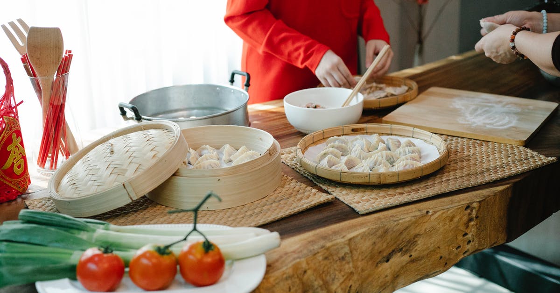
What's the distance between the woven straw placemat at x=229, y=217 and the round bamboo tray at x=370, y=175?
25.7 cm

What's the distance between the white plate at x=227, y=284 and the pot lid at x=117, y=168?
31.3 cm

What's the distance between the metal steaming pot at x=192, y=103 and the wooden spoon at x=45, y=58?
39.1 cm

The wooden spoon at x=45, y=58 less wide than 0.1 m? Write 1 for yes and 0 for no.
1

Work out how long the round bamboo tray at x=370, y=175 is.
27.7 cm

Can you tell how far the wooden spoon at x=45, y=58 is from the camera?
136.1 cm

